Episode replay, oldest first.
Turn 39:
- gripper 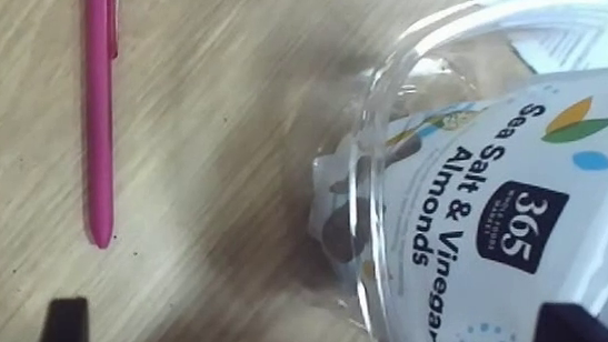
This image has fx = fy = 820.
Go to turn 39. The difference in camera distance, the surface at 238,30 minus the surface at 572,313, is 264mm.
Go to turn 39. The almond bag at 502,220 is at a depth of 367mm.
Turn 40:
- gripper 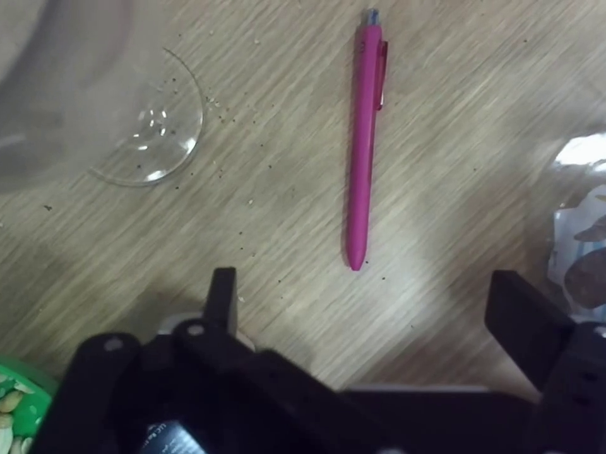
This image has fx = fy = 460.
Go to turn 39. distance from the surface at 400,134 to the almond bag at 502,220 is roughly 94mm
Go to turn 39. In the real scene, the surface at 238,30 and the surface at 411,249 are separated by 140mm, point to point.
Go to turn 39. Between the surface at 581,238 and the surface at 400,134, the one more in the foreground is the surface at 581,238.
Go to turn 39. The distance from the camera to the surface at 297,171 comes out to 449mm.
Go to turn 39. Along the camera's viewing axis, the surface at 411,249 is 398mm out.
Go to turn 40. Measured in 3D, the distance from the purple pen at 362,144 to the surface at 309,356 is 127mm.
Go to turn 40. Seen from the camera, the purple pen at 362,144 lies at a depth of 258mm.
